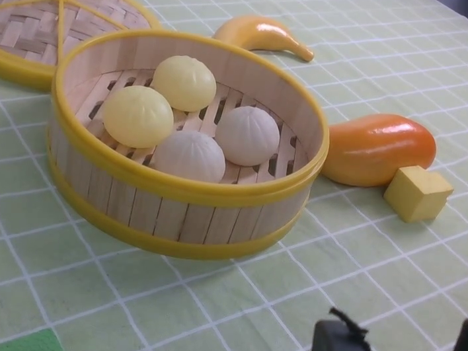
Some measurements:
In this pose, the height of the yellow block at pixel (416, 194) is 33 mm.
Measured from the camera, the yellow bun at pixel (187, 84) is 511 mm away.
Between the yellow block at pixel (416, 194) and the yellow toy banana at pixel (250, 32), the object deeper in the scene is the yellow toy banana.
